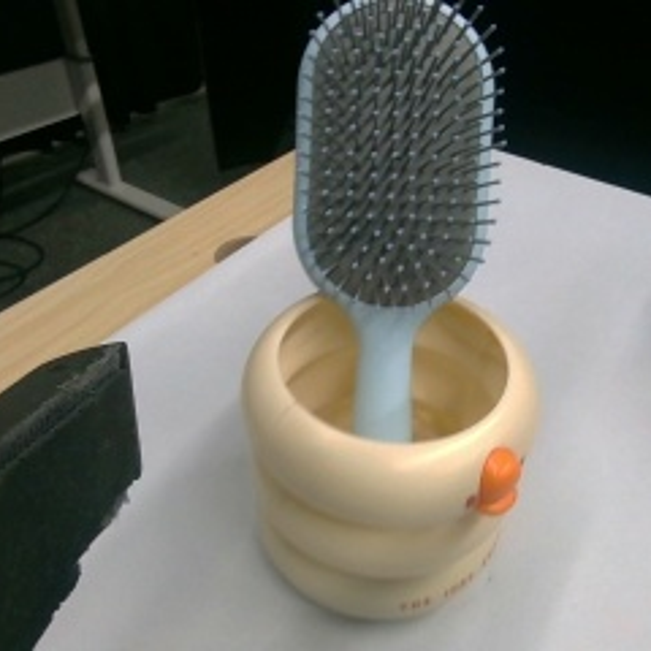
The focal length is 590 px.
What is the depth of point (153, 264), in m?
0.433
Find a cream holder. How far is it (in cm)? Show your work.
Location: (381, 511)
Edge pixels: (252, 455), (521, 460)
Apparent size = √((521 − 252)² + (460 − 455)²) = 269 px
True size ≈ 8.5 cm
Depth = focal length × true size ÷ apparent size = 590 × 8.5 ÷ 269 = 18.6 cm
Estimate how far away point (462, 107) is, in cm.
19.7
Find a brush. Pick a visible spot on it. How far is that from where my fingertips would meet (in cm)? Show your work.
Where the fingertips would meet: pixel (425, 359), depth ≈ 11.2 cm
Brush: pixel (397, 112), depth ≈ 19.6 cm
Forward = object depth − fingertip depth = 19.6 − 11.2 = 8.4 cm
Right of the fingertips ≈ -0.1 cm
Down from the fingertips ≈ -7.7 cm
Total distance = √(forward² + right² + down²) = √(8.4² + (-0.1)² + (-7.7)²) = 11.4 cm
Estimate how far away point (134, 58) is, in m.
2.100
